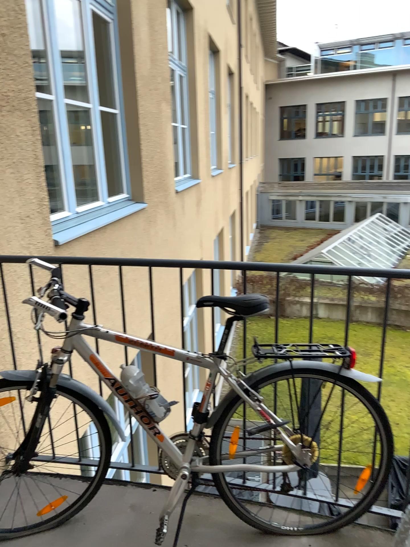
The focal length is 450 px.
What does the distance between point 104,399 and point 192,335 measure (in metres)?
0.41

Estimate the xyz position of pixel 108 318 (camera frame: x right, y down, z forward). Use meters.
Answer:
(-0.75, 0.40, 3.59)

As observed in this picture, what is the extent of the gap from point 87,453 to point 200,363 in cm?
75

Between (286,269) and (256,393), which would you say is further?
(256,393)

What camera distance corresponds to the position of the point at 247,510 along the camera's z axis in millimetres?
1818

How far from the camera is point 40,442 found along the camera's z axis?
2049 millimetres

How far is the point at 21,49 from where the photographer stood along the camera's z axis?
219 centimetres

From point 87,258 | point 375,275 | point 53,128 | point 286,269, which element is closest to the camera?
point 375,275

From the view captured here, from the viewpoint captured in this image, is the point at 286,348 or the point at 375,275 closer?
the point at 375,275

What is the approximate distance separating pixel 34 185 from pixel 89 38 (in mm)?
2052

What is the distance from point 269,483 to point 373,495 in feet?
1.32

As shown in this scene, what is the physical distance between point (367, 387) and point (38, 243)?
1.74m

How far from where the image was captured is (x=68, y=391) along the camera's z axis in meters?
1.70

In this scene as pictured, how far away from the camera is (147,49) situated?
4516 millimetres

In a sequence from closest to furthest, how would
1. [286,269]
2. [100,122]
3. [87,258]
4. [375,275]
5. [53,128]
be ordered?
1. [375,275]
2. [286,269]
3. [87,258]
4. [53,128]
5. [100,122]

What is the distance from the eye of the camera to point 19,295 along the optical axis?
220cm

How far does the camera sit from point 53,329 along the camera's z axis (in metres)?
2.42

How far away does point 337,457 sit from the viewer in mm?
1717

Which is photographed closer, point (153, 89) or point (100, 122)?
point (100, 122)

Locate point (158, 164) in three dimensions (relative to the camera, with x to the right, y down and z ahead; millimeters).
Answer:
(-492, -1099, 4852)

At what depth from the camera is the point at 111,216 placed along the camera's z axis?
3.63m

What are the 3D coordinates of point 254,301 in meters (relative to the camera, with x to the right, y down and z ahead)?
(0.18, 0.12, 1.62)

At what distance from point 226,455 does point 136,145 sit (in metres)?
3.38
